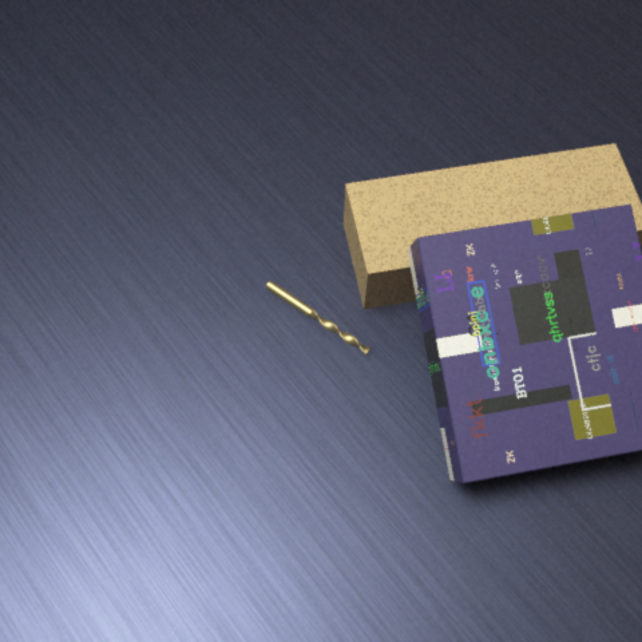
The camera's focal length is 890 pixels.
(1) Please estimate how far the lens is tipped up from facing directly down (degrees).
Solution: 27°
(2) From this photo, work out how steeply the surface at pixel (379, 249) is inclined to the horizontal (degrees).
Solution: 0°
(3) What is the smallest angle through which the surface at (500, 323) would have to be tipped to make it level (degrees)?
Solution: 21°
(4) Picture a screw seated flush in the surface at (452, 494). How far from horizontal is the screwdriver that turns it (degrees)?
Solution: 90°
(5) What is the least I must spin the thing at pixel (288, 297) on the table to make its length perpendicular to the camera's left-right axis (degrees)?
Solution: 54°
